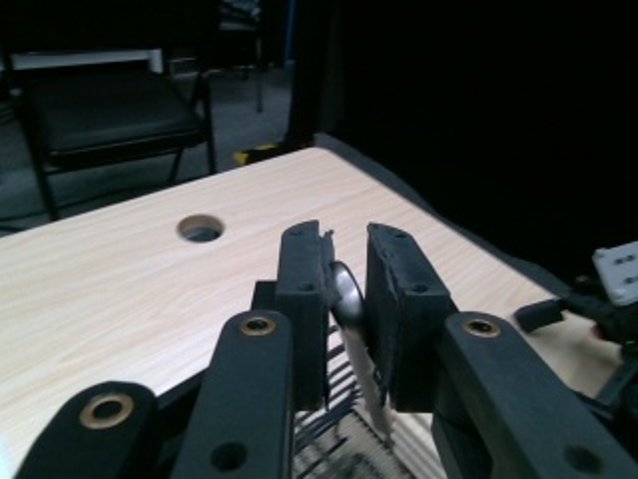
Q: ok so point column 70, row 92 and point column 198, row 294, which one is further away from the camera in this shot
Reply in plain English.
A: Point column 70, row 92 sits farther back.
Q: Which one is more in the foreground, point column 577, row 344 or point column 339, row 90? Reply in plain English.
A: Pretty sure it's point column 577, row 344.
Q: Camera-to-point column 242, row 304 range? Reply in plain English.
A: That's 38.5 centimetres.
Q: Ranking point column 88, row 220 and point column 40, row 32 by distance from the camera, which comes out farther? Reply in plain English.
A: Point column 40, row 32 is more distant.
Q: For the log: distance between point column 40, row 32 and point column 70, row 92? Reply in plain English.
A: About 33.8 centimetres, straight-line.
